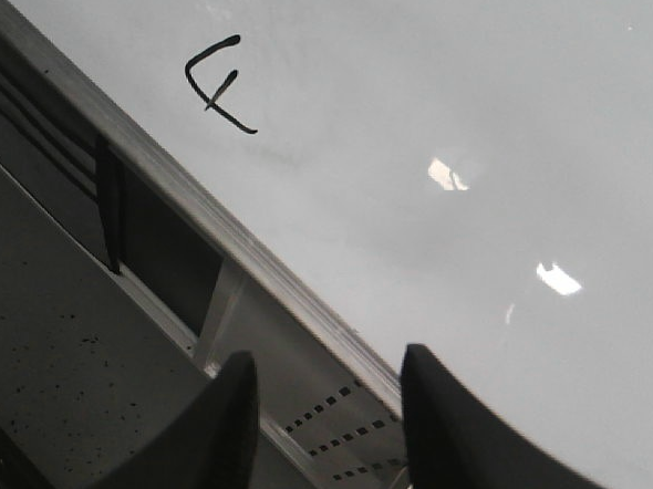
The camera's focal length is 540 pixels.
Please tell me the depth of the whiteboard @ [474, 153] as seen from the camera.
0.274 m
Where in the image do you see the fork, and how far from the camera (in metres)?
The camera can't see the fork from here.
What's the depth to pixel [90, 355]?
1.058 m
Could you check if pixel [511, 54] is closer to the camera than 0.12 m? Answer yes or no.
no
